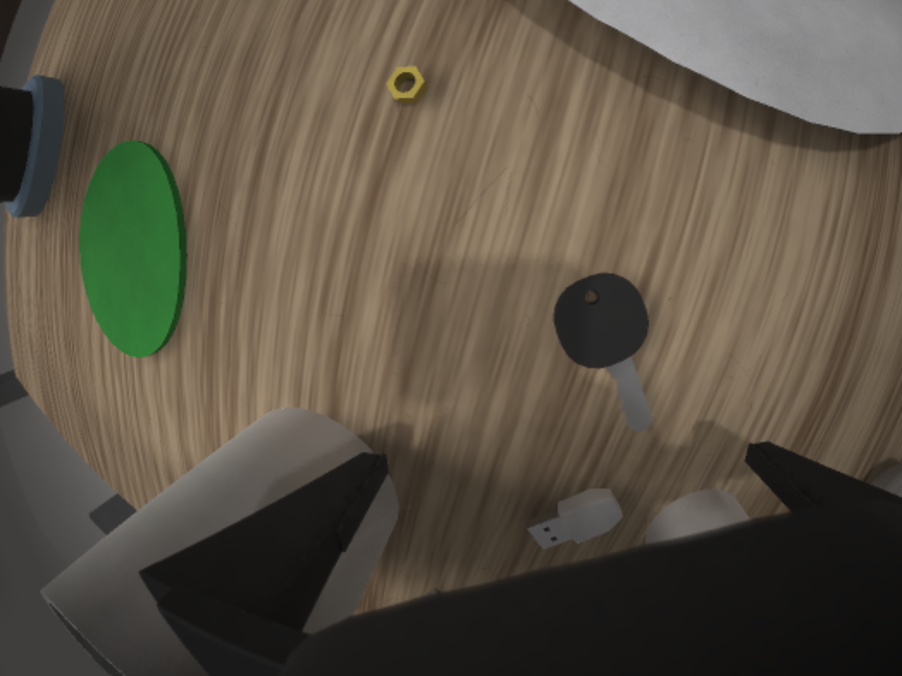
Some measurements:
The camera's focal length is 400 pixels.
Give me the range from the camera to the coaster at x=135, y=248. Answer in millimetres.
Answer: 112 millimetres
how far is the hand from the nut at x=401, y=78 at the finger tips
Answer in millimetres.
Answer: 111 millimetres
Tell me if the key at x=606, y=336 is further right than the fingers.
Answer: yes
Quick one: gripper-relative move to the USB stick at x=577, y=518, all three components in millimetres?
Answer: right: 6 millimetres, down: 36 millimetres and forward: 24 millimetres
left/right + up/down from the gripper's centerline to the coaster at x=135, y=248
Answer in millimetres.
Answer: left: 169 millimetres and up: 51 millimetres
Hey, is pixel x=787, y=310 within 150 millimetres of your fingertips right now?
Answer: yes
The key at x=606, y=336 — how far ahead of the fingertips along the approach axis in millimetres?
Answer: 29 millimetres
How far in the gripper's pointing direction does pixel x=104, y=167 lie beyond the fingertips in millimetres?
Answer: 33 millimetres
